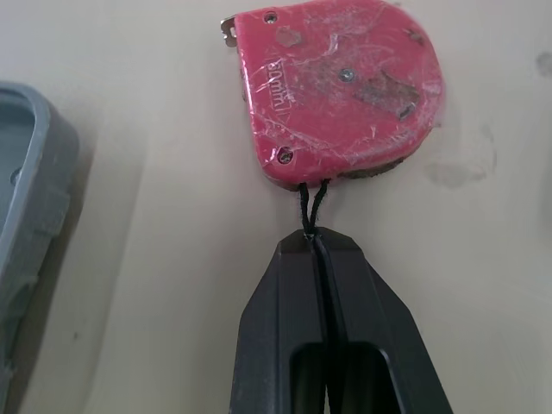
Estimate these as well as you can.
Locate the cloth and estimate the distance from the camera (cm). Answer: I don't see any cloth in this image.
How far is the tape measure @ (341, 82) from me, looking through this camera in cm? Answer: approx. 9.9 cm
